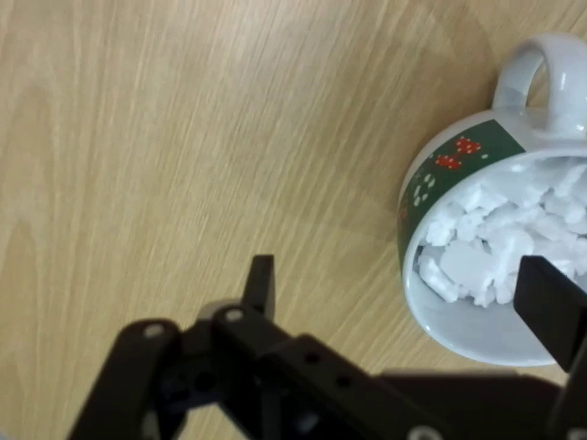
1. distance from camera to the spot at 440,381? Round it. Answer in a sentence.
From the lens, the spot at 440,381 is about 9 cm away.
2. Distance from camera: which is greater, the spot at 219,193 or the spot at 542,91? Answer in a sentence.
Between the spot at 542,91 and the spot at 219,193, the one that lies farther from the camera is the spot at 219,193.
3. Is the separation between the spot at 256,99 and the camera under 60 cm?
yes
